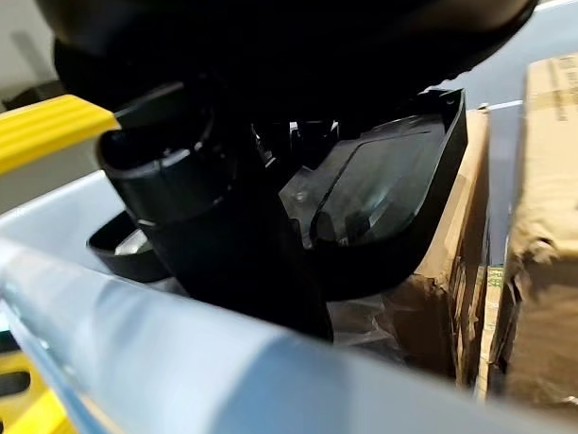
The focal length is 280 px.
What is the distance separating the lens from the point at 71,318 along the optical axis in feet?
0.280

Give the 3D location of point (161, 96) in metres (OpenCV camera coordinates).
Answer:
(-0.025, -0.024, 0.057)

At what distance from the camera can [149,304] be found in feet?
0.208

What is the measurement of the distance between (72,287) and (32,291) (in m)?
0.032

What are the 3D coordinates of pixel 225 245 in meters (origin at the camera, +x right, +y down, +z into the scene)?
(-0.014, 0.006, 0.061)

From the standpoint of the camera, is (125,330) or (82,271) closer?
(125,330)

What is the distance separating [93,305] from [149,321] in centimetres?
3.0

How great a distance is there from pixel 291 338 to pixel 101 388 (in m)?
0.047

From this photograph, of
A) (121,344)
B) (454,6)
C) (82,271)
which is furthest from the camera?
(82,271)

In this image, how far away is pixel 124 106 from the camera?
0.058m

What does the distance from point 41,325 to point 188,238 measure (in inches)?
3.17

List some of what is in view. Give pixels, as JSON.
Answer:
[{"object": "cardboard box", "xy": [552, 226]}]

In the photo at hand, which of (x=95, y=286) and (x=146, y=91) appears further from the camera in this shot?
(x=95, y=286)

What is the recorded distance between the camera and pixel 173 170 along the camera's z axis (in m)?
0.052

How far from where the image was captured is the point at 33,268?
126 mm

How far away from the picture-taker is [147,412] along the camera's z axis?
1.87 inches

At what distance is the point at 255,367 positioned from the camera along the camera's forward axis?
45mm

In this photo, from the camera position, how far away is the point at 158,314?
0.061m
